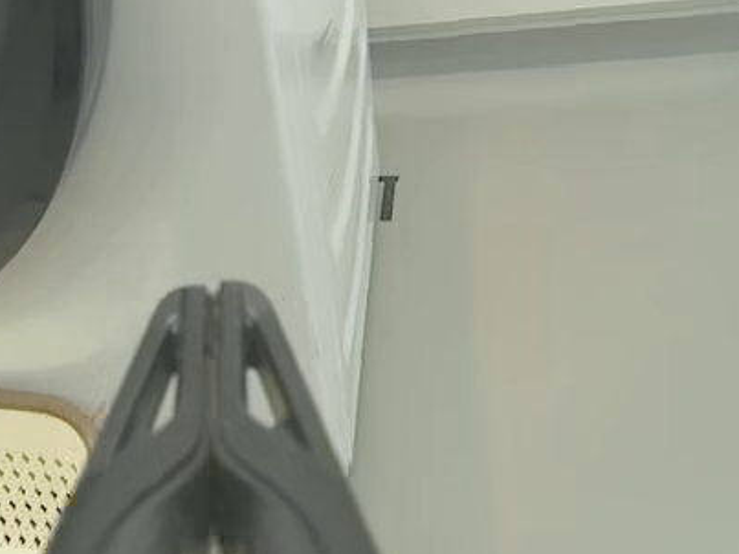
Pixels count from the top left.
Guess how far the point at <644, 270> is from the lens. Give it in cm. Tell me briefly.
About 82.4 cm from the camera.

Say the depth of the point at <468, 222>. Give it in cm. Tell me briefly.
89.5 cm or so.

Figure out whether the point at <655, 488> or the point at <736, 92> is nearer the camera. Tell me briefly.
Going with the point at <655, 488>.

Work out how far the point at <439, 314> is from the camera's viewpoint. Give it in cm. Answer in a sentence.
The camera is 79.6 cm from the point at <439, 314>.

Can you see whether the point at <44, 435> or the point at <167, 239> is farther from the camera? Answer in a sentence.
That would be the point at <44, 435>.

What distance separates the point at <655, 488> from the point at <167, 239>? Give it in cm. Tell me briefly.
Roughly 37.7 cm.

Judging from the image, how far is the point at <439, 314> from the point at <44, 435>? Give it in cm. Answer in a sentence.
I get 36.1 cm.

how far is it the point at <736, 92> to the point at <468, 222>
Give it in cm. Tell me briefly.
Close to 36.1 cm.

